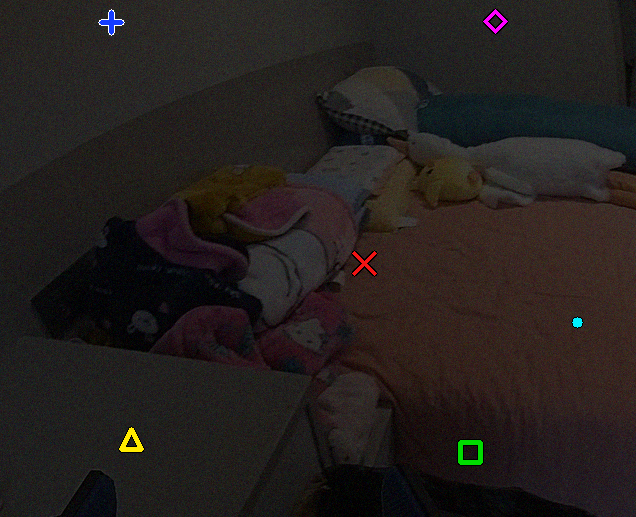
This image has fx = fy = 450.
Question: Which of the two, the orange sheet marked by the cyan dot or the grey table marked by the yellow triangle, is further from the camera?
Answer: the orange sheet

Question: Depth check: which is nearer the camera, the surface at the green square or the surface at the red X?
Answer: the surface at the green square

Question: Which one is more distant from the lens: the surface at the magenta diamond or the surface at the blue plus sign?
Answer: the surface at the magenta diamond

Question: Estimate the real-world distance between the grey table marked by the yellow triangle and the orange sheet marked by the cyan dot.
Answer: 85.6 centimetres

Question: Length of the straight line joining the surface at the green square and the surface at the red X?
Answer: 53.8 centimetres

